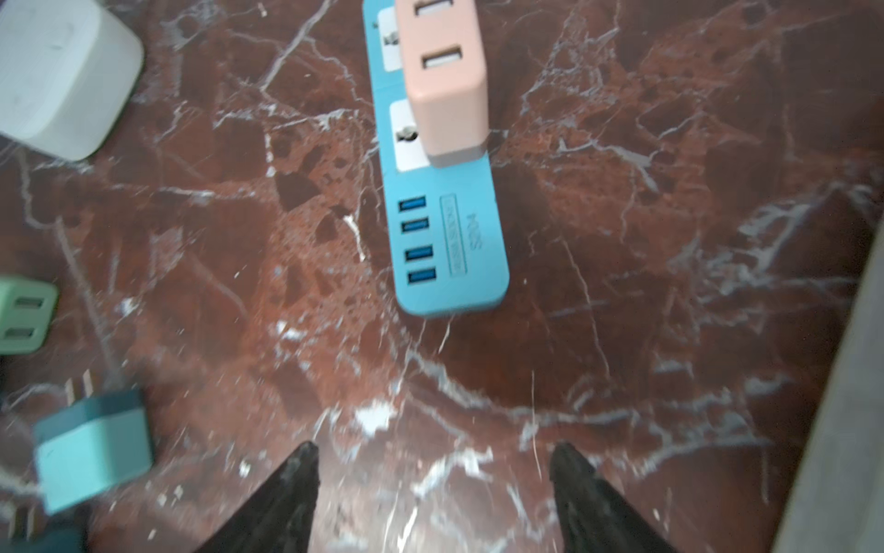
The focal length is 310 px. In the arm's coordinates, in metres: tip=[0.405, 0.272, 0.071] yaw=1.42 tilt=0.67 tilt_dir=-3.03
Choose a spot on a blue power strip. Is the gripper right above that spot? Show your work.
Blue power strip: pixel (443, 220)
Where the gripper would land: (452, 410)
Offset right in the image ≈ 0.002 m
Offset up in the image ≈ 0.080 m
Image right, in the arm's axes = (cos(yaw), sin(yaw)) = (cos(1.42), sin(1.42)) = (0.150, 0.989)
Image up, in the arm's axes = (-sin(yaw), cos(yaw)) = (-0.989, 0.150)
Move = offset right · image right + offset up · image up = 0.002 · (0.150, 0.989) + 0.080 · (-0.989, 0.150) = (-0.079, 0.014) m
Target = tip + move = (0.405, 0.272) + (-0.079, 0.014) = (0.326, 0.286) m
Length of the move = √((-0.079)² + 0.014²) = 0.080 m
Lined up (within 0.02 m)? 0.080 ≥ 0.02, so no
